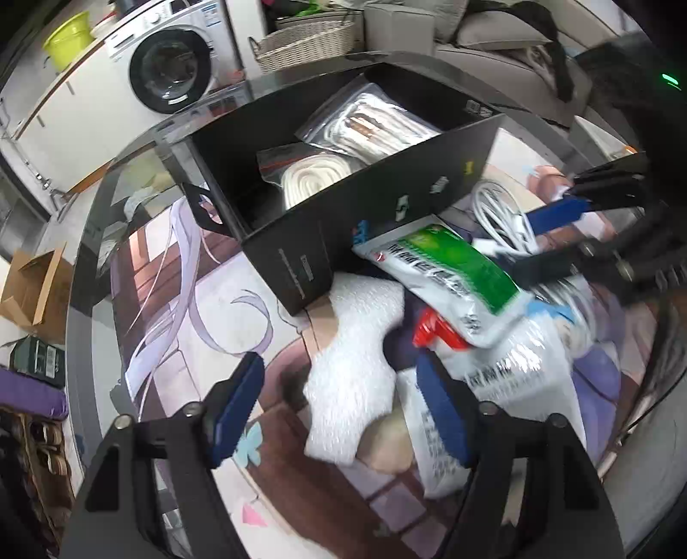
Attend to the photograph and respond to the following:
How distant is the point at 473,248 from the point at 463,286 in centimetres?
3.1

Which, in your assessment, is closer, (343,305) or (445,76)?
(343,305)

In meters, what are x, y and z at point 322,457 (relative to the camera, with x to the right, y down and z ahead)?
(-0.010, 0.082, 0.107)

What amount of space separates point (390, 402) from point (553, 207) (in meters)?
0.160

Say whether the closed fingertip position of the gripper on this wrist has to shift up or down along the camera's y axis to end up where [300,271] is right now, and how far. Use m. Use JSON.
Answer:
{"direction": "up", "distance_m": 0.042}

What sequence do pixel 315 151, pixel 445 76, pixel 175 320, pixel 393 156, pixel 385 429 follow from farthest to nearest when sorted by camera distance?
pixel 445 76 > pixel 315 151 > pixel 175 320 > pixel 385 429 > pixel 393 156

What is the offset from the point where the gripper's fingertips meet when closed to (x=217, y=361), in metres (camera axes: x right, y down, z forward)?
(-0.074, 0.010, 0.010)

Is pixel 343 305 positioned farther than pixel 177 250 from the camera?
No

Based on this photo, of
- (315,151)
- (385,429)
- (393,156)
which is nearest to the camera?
(393,156)

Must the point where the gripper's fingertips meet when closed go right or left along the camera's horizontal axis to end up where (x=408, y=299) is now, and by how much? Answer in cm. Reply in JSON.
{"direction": "right", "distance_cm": 3.8}

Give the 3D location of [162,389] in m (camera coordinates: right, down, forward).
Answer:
(-0.117, 0.067, 0.133)

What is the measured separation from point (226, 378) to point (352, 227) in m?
0.108

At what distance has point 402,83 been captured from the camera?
162 mm

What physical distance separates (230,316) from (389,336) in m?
0.096

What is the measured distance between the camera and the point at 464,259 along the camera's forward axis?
0.412ft

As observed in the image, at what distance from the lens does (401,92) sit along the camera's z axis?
17.0cm

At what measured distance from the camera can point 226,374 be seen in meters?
0.137

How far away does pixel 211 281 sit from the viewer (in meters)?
0.165

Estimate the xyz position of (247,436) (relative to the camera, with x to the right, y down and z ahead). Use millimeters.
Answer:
(-51, 82, 121)

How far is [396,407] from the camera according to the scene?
0.404 ft

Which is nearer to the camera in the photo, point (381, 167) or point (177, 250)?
point (381, 167)

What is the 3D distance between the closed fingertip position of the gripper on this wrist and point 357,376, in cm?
1.7

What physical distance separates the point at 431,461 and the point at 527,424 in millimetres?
61

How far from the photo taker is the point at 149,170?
378 mm

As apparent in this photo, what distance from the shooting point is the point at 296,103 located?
0.528 feet

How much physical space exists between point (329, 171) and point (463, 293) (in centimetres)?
11.9

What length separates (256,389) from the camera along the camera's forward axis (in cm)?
9.6
